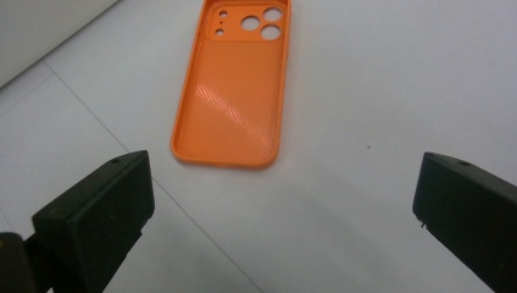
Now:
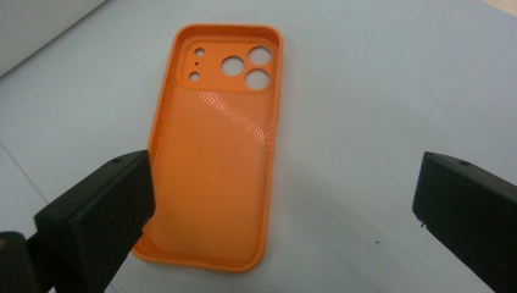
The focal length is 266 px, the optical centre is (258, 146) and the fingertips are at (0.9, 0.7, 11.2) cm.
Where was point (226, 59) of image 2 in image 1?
[245, 18]
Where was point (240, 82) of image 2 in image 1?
[256, 34]
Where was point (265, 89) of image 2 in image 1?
[276, 39]
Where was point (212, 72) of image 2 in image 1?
[234, 28]
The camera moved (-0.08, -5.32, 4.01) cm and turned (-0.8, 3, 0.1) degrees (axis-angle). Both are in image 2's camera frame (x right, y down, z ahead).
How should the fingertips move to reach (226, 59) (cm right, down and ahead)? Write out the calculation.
In image 1: (245, 18)
Lens distortion: small
With the camera's turn undone = (245, 18) rotated by (0.8, -3, -0.1) degrees = (231, 13)
Shift in y = 13 - 59 = -46 px
Pixels from centre = 13 - 146 = -133 px
Depth = (focal length × move down - pixels from centre × move ahead) / shift = (266 × (-5.32) - (-133) × 4.01) / (-46) = (-1415.12 - (-533.33)) / (-46) = -881.79 / (-46) = 19.2 cm
Right of the camera = (x - centre x) × depth / focal length = (226 - 258) × 19.2 / 266 = -2.3 cm
Down from the camera = (y - centre y) × depth / focal length = (59 - 146) × 19.2 / 266 = -6.3 cm
Offset = (right, down, depth) - fingertips = (-2.3, -6.3, 19.2) - (0.9, 0.7, 11.2) = (-3.2, -7.0, 8.0) cm
Between the fingers? no
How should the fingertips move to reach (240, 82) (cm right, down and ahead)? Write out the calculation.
In image 1: (256, 34)
Lens distortion: small
With the camera's turn undone = (256, 34) rotated by (0.8, -3, -0.1) degrees = (242, 29)
Shift in y = 29 - 82 = -53 px
Pixels from centre = 29 - 146 = -117 px
Depth = (focal length × move down - pixels from centre × move ahead) / shift = (266 × (-5.32) - (-117) × 4.01) / (-53) = (-1415.12 - (-469.17)) / (-53) = -945.95 / (-53) = 17.8 cm
Right of the camera = (x - centre x) × depth / focal length = (240 - 258) × 17.8 / 266 = -1.2 cm
Down from the camera = (y - centre y) × depth / focal length = (82 - 146) × 17.8 / 266 = -4.3 cm
Offset = (right, down, depth) - fingertips = (-1.2, -4.3, 17.8) - (0.9, 0.7, 11.2) = (-2.1, -5.0, 6.6) cm
Between the fingers? no
